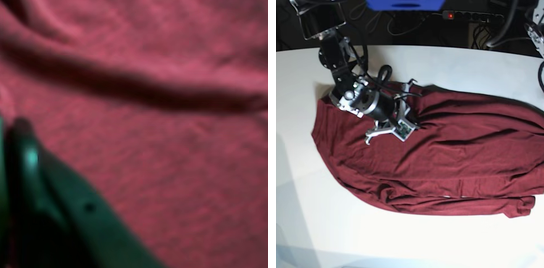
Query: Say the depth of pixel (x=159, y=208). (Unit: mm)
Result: 184 millimetres
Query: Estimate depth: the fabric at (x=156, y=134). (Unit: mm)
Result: 197 millimetres
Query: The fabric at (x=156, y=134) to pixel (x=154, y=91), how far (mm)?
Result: 21 millimetres
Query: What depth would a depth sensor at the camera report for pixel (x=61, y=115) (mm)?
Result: 183 millimetres
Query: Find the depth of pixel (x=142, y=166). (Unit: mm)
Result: 188 millimetres
